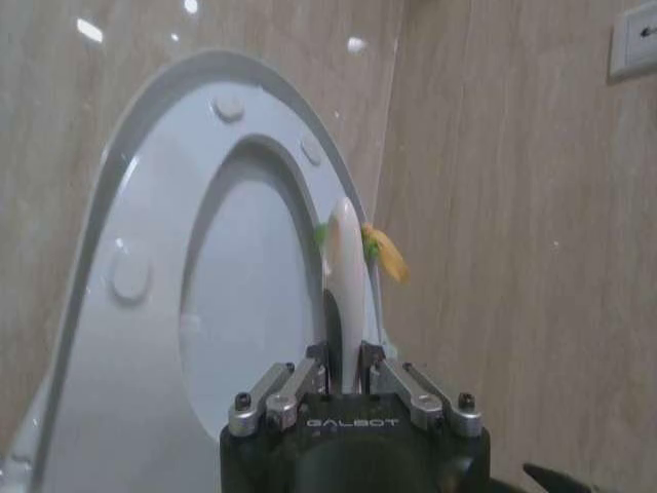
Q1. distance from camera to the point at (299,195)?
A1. 51.1cm.

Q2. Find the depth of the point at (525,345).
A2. 62.7cm.

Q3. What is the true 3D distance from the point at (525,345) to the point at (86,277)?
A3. 68.3cm.

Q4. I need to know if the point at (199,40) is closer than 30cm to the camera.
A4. No.

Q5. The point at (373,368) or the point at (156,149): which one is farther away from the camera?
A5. The point at (156,149).

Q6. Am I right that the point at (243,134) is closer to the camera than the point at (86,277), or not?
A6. No.

